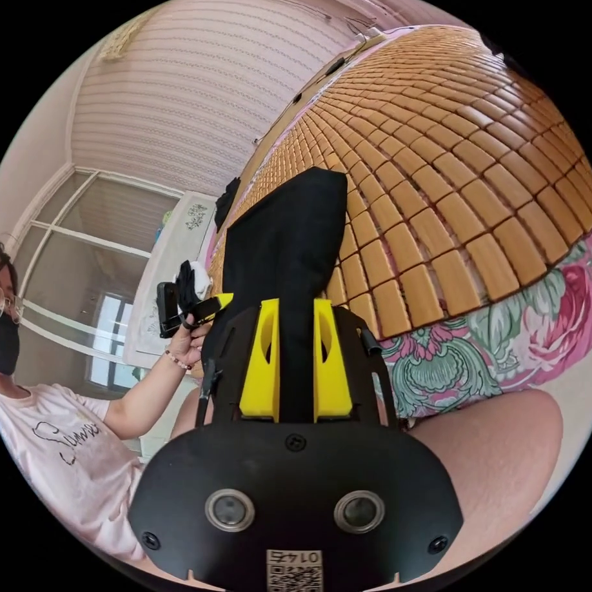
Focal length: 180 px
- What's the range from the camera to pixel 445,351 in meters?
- 0.083 m or so.
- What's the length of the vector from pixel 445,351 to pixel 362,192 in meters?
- Roughly 0.160 m in a straight line.
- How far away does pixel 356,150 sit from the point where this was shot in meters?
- Estimated at 0.181 m.
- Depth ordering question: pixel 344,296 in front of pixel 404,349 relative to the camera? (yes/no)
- No
